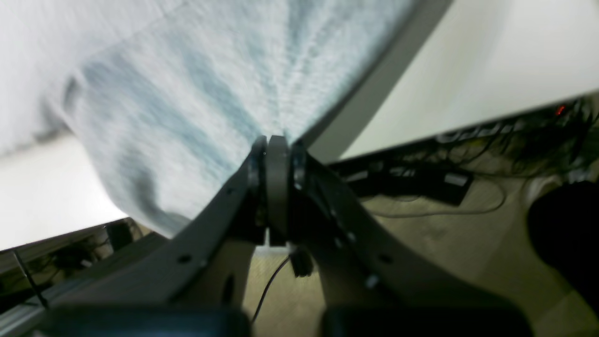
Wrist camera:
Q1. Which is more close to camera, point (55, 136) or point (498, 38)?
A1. Point (498, 38)

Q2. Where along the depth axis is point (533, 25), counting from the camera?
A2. 9.6 centimetres

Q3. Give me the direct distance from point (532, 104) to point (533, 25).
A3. 2.9 centimetres

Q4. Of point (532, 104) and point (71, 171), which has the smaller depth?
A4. Point (532, 104)

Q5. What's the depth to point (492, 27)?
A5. 9.9 centimetres

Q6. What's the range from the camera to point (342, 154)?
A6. 12.3 centimetres

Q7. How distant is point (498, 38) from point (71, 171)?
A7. 27.2 centimetres

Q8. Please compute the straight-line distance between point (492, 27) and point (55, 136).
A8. 27.3 centimetres

